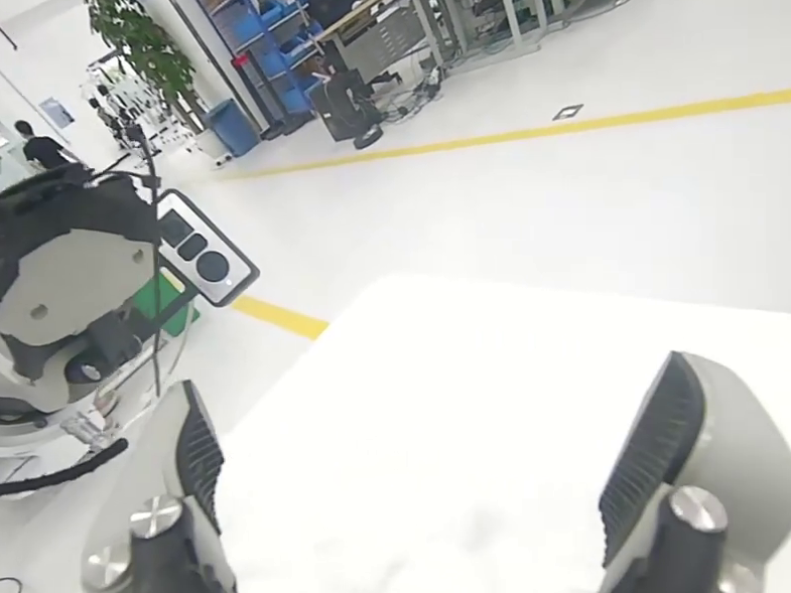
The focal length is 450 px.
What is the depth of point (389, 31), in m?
3.645
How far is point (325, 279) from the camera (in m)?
2.182
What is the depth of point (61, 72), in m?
4.977
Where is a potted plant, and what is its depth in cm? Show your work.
Location: (119, 18)
Edges: (133, 69), (168, 35)
Size in pixels = √((168 − 133)² + (69 − 35)²) = 49 px
Physical size ≈ 46.5 cm
Depth = focal length × physical size / size in pixels = 450 × 46.5 / 49 = 427.0 cm
